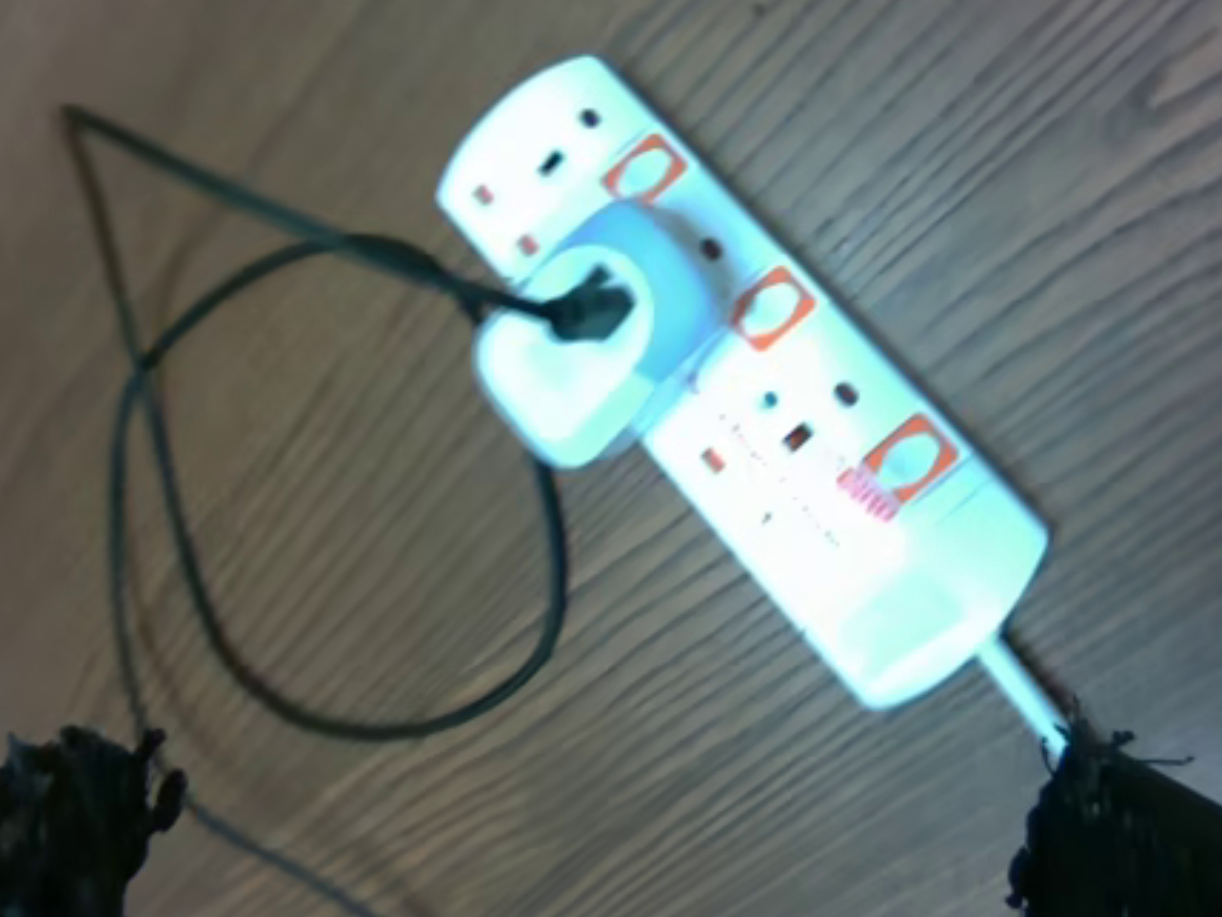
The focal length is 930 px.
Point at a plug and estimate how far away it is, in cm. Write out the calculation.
Location: (586, 367)
Endpoints: (513, 427), (689, 251)
Size in pixels = sqrt((689 - 513)**2 + (427 - 251)**2) = 249 px
Real size ~ 6.9 cm
Depth = focal length * real size / size in pixels = 930 * 6.9 / 249 = 25.8 cm
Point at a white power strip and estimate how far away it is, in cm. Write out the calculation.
Location: (866, 515)
Endpoints: (691, 502), (870, 342)
Size in pixels = sqrt((870 - 691)**2 + (502 - 342)**2) = 240 px
Real size ~ 6.6 cm
Depth = focal length * real size / size in pixels = 930 * 6.6 / 240 = 25.6 cm
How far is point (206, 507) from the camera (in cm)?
38.8
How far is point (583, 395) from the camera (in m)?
0.245
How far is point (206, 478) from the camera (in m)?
0.387
